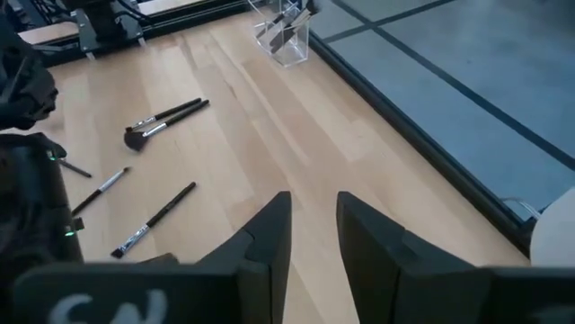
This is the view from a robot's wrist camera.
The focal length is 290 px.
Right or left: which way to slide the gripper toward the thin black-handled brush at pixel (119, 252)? left
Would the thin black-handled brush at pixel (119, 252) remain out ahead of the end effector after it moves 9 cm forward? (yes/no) yes
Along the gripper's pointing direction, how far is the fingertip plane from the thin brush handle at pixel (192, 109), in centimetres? approximately 40 cm
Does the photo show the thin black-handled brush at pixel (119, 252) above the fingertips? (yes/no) no
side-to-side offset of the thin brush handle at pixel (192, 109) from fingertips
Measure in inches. left 7 in
